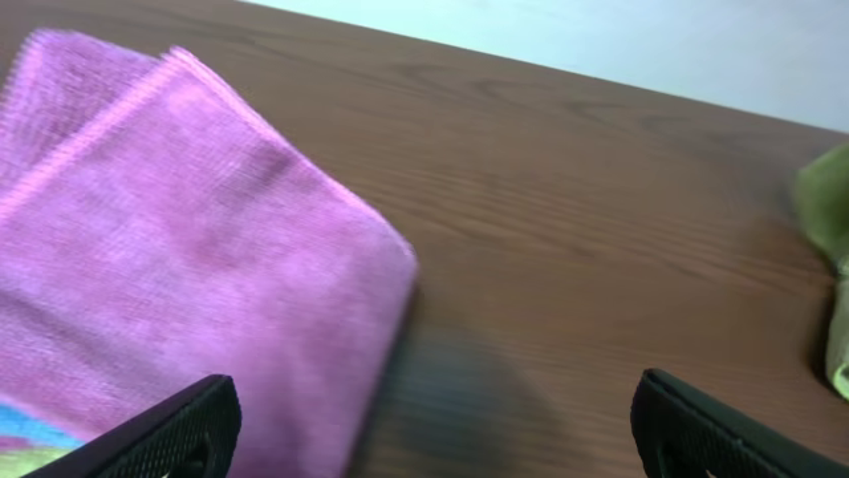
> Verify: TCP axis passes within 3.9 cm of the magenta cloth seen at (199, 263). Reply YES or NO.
NO.
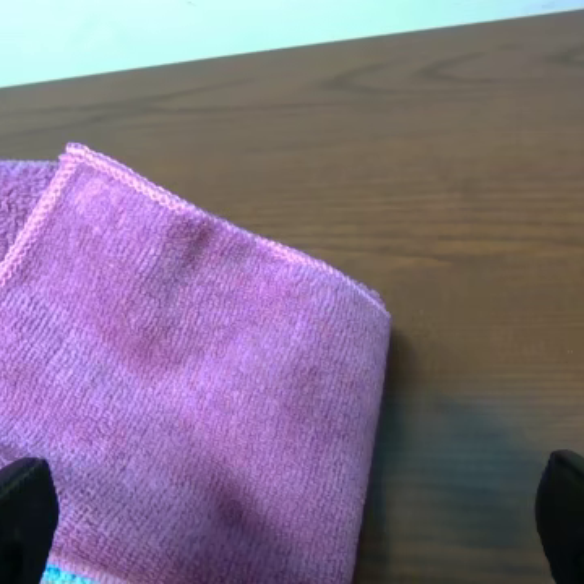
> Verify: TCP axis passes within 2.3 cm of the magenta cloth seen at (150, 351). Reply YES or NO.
NO.
